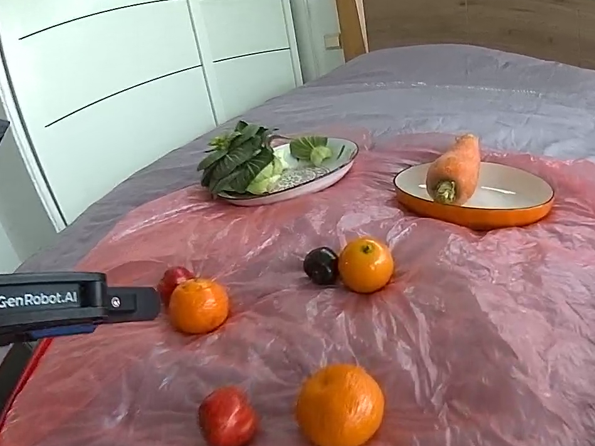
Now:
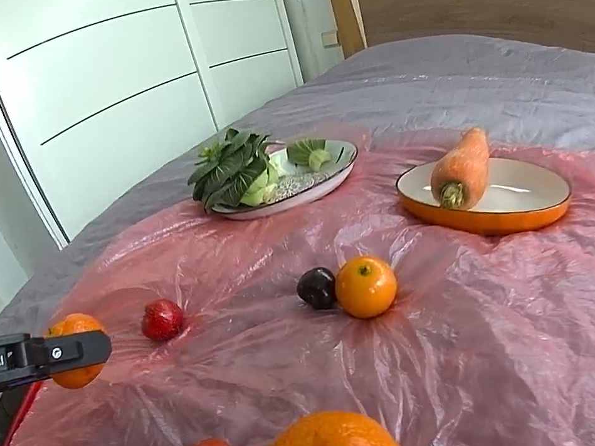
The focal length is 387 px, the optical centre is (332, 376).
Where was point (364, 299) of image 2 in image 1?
[365, 274]
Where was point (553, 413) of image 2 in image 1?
[531, 367]
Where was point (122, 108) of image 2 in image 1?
[127, 97]
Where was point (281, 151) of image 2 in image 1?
[285, 146]
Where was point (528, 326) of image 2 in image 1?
[510, 300]
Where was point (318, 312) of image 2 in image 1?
[321, 287]
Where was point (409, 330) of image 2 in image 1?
[403, 303]
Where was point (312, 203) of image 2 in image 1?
[315, 193]
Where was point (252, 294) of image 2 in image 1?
[261, 269]
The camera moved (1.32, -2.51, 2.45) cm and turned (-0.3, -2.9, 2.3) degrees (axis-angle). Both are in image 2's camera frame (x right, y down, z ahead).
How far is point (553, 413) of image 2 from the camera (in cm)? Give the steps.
Match in image 1: (531, 367)
Lens distortion: too large to triangulate
Depth by eye: about 15.3 cm
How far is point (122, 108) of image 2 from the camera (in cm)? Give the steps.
Match in image 1: (127, 97)
Lens distortion: too large to triangulate
Depth by eye: about 79.4 cm
